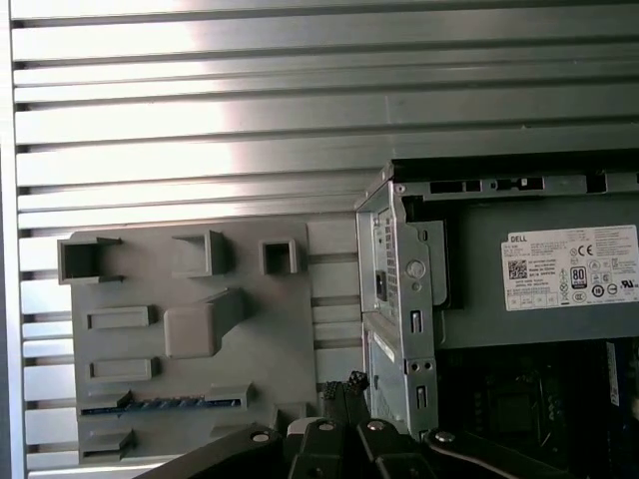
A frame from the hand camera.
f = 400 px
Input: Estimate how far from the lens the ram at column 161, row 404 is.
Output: 13.7 inches
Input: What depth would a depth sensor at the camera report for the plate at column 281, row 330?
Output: 14.3 inches
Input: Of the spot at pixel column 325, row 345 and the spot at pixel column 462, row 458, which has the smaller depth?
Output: the spot at pixel column 462, row 458
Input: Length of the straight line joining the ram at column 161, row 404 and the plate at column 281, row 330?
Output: 4.8 inches
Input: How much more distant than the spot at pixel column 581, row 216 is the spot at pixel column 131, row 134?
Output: 6.1 inches
